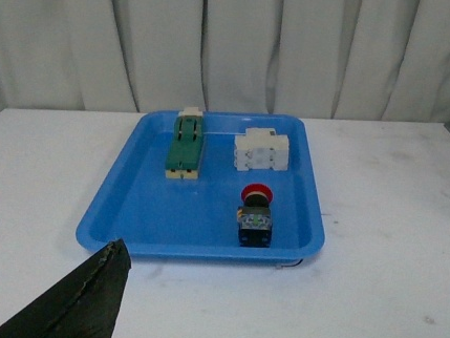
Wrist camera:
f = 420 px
> left or right of the jaws: the blue tray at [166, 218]
[A] left [B] right
[A] left
> Is the blue tray still farther away than 10 cm along the line the tool tip is pointing?
[A] No [B] Yes
[B] Yes
